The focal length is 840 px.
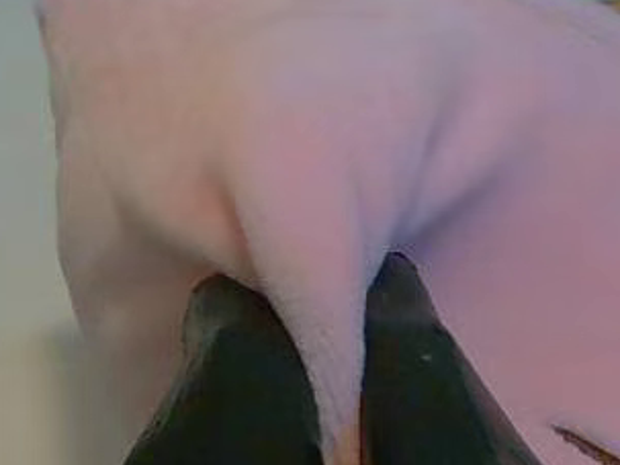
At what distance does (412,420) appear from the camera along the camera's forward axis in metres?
0.067

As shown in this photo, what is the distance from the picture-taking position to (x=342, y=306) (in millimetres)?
74

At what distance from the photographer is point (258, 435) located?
0.064 m

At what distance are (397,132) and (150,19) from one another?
0.070 m

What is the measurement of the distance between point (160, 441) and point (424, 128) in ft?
0.194

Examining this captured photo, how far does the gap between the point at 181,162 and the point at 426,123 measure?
0.034 meters

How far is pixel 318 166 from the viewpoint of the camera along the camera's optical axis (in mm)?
85

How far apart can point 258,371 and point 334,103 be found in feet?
0.125

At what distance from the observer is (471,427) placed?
67 mm

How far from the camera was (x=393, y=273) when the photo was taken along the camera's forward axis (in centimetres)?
8.1

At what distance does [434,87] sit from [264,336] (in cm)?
5.9

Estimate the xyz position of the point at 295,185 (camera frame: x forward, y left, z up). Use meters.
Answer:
(0.082, 0.001, 0.005)

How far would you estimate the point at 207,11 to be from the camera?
5.60 inches

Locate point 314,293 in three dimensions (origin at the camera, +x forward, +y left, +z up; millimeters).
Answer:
(74, 0, -5)

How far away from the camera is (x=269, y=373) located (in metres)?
0.069

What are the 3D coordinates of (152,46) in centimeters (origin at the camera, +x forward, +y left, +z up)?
(14.0, 2.7, 3.2)

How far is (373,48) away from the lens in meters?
0.119
